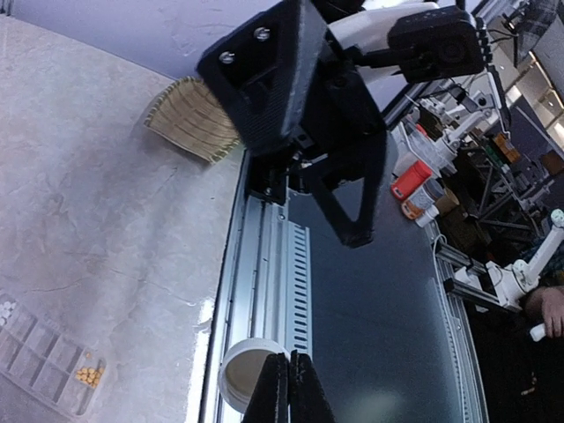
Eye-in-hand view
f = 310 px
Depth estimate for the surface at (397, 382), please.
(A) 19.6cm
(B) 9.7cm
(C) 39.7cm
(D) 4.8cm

C

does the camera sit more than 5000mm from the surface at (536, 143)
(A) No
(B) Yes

A

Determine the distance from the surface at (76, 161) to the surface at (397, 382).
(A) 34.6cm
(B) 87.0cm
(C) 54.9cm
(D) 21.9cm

C

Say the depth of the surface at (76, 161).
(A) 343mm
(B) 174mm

A

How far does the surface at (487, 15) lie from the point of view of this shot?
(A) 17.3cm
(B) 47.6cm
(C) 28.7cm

B

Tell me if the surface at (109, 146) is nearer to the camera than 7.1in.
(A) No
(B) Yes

A

